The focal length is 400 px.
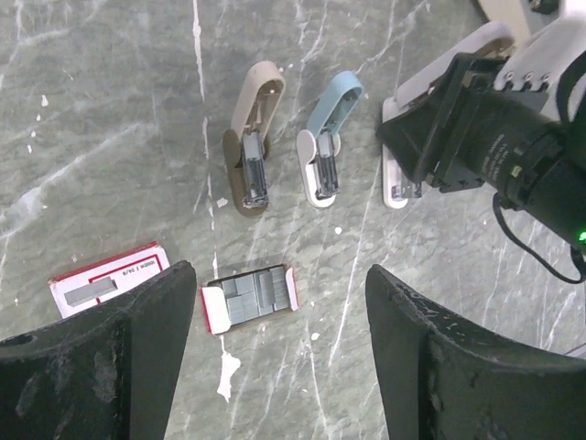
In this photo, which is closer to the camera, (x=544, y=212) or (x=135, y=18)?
(x=544, y=212)

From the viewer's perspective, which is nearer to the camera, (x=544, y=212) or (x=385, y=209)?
(x=544, y=212)

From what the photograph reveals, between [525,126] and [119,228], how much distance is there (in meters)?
0.273

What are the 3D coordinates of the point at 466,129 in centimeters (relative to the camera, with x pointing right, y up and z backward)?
(12.0, 6.3, -27.3)

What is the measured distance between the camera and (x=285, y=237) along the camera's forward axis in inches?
12.92

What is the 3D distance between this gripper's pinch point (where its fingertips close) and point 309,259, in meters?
0.194

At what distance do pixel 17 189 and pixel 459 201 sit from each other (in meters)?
0.412

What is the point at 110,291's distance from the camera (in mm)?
244

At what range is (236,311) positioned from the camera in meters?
0.292

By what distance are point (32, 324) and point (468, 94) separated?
0.313 metres

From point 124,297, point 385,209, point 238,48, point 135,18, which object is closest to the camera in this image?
point 124,297

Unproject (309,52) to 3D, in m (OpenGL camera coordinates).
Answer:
(0.015, 0.144, -0.342)

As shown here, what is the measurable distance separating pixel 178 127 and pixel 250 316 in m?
0.149

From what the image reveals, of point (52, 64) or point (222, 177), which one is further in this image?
point (222, 177)

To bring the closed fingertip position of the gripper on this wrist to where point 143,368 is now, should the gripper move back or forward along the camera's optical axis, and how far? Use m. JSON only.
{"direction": "back", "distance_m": 0.052}

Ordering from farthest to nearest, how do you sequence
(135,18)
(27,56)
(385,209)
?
1. (385,209)
2. (135,18)
3. (27,56)

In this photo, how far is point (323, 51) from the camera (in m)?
0.350

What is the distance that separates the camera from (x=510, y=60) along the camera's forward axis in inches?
10.16

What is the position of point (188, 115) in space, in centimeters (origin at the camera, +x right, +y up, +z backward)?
(-7.6, 7.5, -28.6)

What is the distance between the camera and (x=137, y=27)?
26.8cm

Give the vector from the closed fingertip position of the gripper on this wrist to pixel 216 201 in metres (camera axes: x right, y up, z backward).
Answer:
(-0.052, 0.032, -0.148)

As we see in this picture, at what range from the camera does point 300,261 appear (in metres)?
0.336

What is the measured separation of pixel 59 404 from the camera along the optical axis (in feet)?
0.207

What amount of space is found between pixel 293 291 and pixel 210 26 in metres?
0.212

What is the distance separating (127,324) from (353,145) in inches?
12.14

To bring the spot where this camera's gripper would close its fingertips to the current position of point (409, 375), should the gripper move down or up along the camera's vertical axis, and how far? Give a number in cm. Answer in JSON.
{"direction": "down", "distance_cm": 1.8}

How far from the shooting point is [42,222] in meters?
0.239
